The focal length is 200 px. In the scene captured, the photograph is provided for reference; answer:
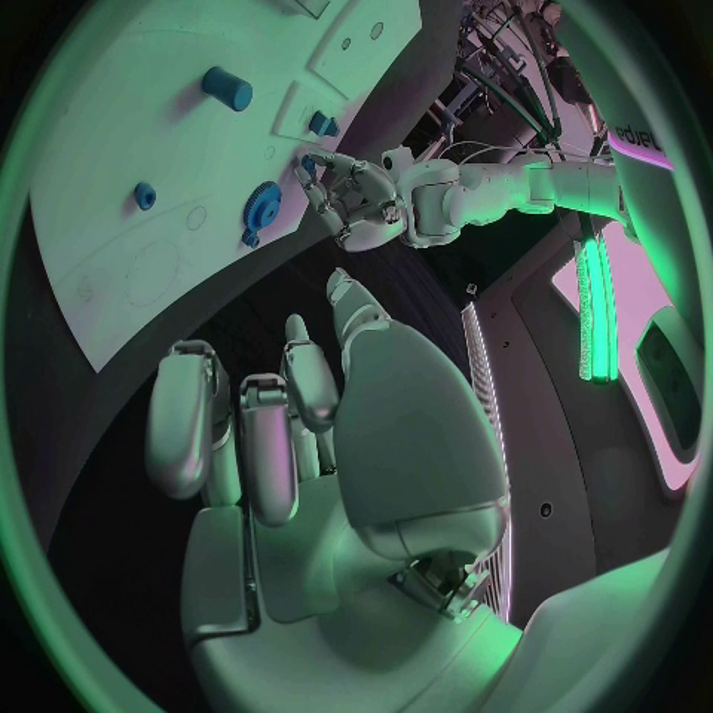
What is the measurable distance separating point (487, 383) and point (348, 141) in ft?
7.63

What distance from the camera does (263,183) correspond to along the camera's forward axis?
206mm

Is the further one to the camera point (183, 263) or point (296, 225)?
point (296, 225)

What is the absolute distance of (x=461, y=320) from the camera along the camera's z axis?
106.45 inches

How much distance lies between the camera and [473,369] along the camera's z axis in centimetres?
221.3

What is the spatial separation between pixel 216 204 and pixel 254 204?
0.06 metres

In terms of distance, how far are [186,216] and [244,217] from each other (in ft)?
0.29

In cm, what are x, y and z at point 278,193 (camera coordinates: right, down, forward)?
(-10.2, -18.1, 23.4)

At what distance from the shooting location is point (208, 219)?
0.545ft

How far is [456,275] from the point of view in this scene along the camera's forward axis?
2.59 metres

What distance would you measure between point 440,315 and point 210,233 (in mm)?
2206

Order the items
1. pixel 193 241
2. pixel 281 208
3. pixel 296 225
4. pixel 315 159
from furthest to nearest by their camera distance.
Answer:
1. pixel 296 225
2. pixel 281 208
3. pixel 315 159
4. pixel 193 241

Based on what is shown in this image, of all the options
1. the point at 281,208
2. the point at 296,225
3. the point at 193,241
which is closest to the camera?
the point at 193,241

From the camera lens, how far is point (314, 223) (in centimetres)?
48.2

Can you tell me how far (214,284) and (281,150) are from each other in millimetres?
184

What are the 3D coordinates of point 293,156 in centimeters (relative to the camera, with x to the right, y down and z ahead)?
(-7.9, -21.8, 21.5)

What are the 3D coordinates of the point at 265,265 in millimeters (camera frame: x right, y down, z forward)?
(-184, -155, 388)

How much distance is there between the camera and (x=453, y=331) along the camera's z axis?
7.243 ft

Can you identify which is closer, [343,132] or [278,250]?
[343,132]

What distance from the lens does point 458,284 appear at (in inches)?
104.68

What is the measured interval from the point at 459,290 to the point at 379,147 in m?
2.76

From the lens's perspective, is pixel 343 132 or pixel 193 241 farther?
pixel 343 132

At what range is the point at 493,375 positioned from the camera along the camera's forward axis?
6.268 ft
